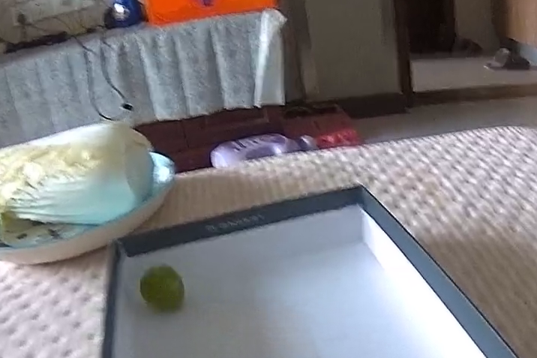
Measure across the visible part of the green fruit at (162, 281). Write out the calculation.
Physical span ≈ 3.1 cm
Endpoints: (162, 265), (162, 311)
Span in pixels = 311 − 265 = 46 px
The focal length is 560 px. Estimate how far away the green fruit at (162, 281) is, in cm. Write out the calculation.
Depth = focal length × physical span / span in pixels = 560 × 3.1 / 46 = 37.7 cm
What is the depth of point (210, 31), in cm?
162.4
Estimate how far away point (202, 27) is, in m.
1.617
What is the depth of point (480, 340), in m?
0.235
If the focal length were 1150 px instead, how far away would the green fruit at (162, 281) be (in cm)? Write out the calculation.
Depth = focal length × physical span / span in pixels = 1150 × 3.1 / 46 = 77.5 cm
